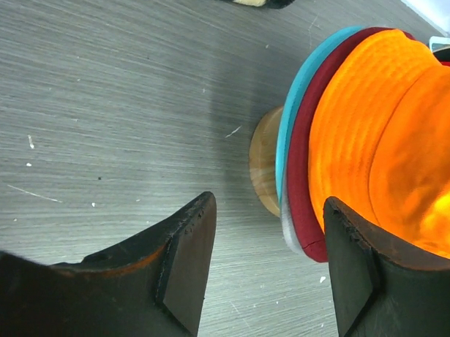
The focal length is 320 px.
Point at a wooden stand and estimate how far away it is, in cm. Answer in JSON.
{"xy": [263, 146], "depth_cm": 36.1}
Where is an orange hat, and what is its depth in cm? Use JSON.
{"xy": [437, 137], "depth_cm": 20.7}
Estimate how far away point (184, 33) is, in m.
0.329
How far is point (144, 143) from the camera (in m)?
0.298
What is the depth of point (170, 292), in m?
0.082
